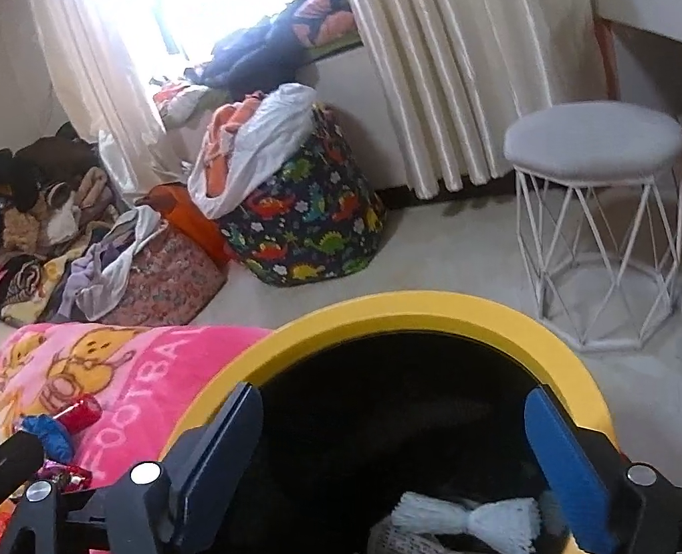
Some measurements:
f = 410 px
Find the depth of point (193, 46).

It's 212 cm away.

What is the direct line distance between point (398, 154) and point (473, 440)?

~121 cm

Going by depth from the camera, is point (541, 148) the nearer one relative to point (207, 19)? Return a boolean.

true

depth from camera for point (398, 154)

The camera is 137 cm from point (398, 154).

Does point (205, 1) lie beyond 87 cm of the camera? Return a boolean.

true

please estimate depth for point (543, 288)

Somewhere near 86 cm.

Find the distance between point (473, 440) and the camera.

Looks like 30 cm.

